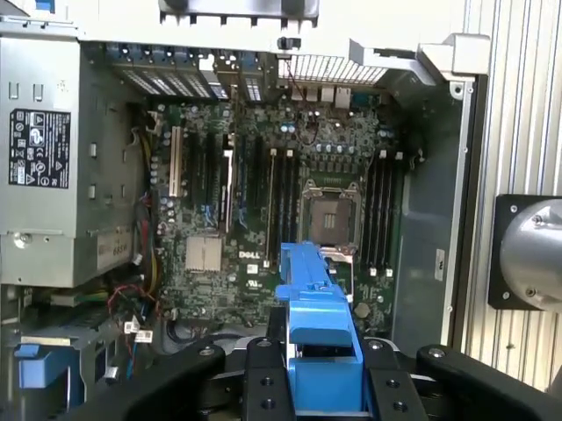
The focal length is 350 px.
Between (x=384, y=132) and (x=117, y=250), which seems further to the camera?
(x=384, y=132)

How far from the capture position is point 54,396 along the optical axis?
0.39m

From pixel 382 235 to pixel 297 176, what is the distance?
5.26 inches

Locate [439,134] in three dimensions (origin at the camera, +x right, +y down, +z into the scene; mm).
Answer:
(166, -84, 359)

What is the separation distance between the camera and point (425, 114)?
0.39 m

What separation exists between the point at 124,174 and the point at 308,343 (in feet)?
1.12

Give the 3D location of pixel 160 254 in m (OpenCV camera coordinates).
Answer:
(-0.155, 0.051, 0.450)

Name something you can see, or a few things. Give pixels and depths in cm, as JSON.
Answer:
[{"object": "disk", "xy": [312, 294], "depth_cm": 12.9}, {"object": "motherboard", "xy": [264, 202], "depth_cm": 44.5}]

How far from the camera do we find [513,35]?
0.45 meters

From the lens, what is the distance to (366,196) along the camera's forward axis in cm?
44.7

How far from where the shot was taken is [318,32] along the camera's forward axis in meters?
0.45

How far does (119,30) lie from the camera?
0.28 meters

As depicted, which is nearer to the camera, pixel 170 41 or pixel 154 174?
pixel 170 41

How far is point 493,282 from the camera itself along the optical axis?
0.48 meters

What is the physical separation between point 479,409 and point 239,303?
37.9 cm

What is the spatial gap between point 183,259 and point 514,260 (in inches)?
17.13

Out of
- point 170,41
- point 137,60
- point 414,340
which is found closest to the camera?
point 170,41

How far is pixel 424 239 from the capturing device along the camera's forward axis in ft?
1.26
